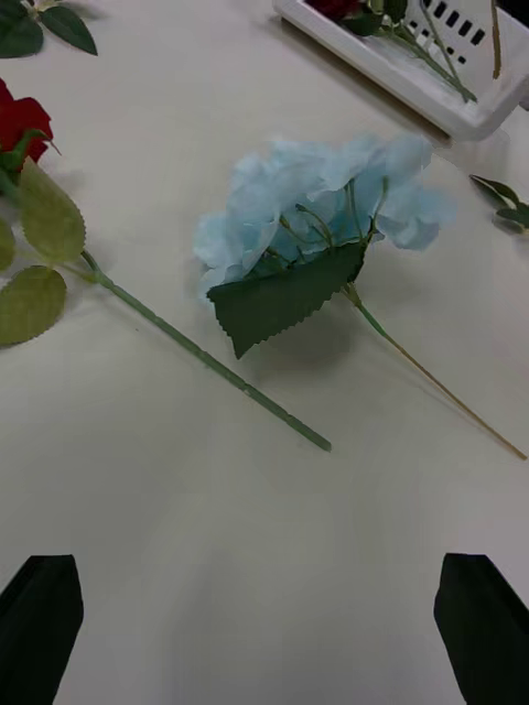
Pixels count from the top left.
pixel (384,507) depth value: 25.8 centimetres
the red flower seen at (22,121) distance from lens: 24.2 centimetres
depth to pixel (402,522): 25.8 centimetres
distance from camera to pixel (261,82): 48.0 centimetres
